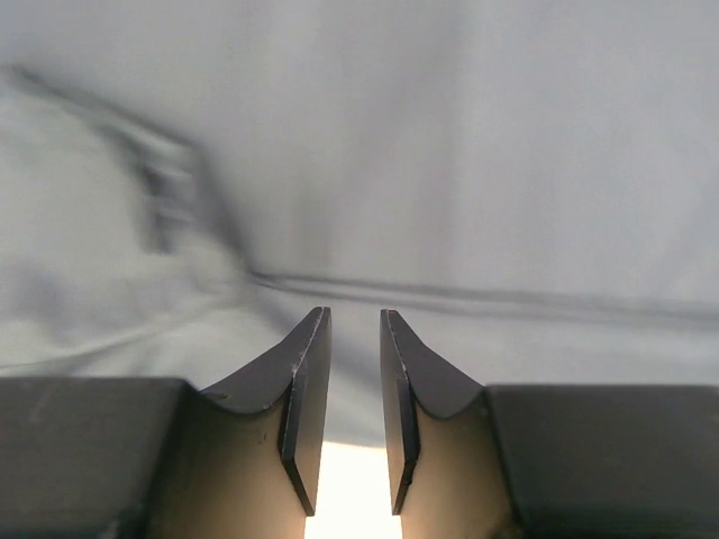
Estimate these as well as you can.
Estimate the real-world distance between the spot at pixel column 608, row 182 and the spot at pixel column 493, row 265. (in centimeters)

7.1 cm.

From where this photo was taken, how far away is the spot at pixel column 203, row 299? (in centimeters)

23.5 cm.

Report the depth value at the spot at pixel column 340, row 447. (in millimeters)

253 mm.

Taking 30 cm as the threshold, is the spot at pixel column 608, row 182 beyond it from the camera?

No.

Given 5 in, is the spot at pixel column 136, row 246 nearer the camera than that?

No.

